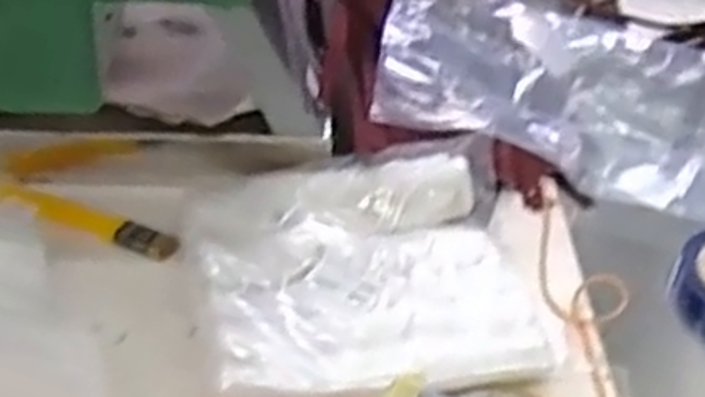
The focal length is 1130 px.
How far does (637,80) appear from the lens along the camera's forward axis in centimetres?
106.5

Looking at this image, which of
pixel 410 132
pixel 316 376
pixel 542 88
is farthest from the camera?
pixel 542 88

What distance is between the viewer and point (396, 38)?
3.324 ft

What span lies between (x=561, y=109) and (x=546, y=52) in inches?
2.83

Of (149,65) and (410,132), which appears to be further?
(149,65)

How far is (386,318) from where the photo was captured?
2.542ft

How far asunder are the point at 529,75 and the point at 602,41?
9.0 centimetres

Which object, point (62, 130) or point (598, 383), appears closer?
point (598, 383)

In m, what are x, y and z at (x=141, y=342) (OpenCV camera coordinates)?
(-0.145, 0.099, 0.784)

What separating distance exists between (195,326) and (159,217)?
7.95 inches

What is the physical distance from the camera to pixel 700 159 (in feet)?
3.253

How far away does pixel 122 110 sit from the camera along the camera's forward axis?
2.921 feet

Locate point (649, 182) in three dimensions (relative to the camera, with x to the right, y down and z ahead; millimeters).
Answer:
(253, -14, 954)

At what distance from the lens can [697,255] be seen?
86.6 cm

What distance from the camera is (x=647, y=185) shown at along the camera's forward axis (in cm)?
94.4

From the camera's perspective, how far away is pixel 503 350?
2.470ft

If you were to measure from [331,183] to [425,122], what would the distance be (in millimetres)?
90

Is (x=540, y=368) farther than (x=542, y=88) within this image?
No

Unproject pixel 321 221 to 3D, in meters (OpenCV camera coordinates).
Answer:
(-0.023, 0.017, 0.854)

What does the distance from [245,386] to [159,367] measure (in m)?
0.082

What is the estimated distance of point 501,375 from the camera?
745mm

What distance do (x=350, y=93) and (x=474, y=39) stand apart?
17.6cm

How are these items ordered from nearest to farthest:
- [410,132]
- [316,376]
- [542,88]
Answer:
[316,376] < [410,132] < [542,88]
